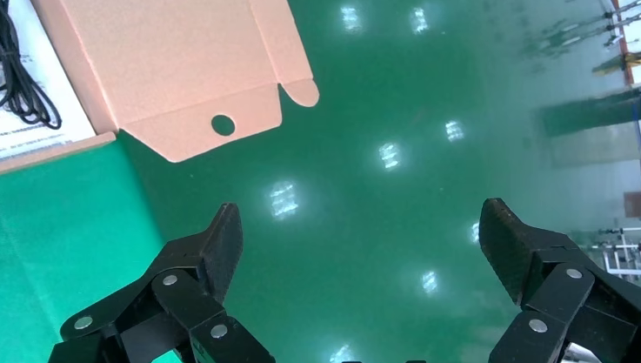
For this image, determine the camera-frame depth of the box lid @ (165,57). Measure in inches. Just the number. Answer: 14.5
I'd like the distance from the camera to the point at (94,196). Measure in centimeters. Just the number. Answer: 35.9
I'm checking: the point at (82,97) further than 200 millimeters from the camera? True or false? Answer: true
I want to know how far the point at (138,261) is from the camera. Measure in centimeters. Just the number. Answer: 37.7
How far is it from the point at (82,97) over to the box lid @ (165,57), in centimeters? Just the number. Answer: 8.3
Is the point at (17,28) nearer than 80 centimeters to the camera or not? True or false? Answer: true
